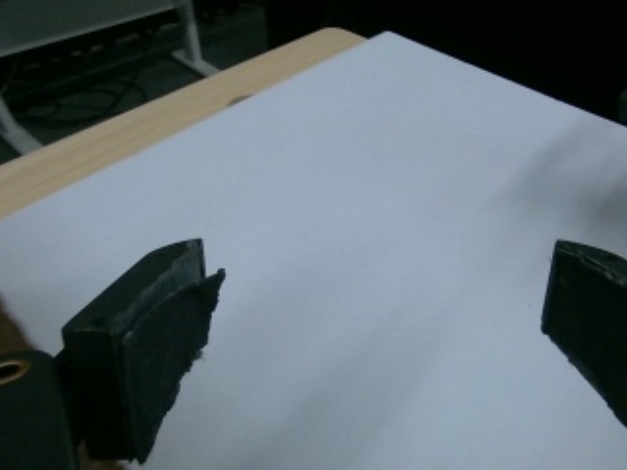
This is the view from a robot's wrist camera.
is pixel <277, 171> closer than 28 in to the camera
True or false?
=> true
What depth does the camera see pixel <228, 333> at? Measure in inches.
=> roughly 11 in
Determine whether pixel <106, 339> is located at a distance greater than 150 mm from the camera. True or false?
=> false
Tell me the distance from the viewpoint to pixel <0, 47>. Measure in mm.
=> roughly 1447 mm
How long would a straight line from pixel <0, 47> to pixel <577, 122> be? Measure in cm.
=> roughly 172 cm
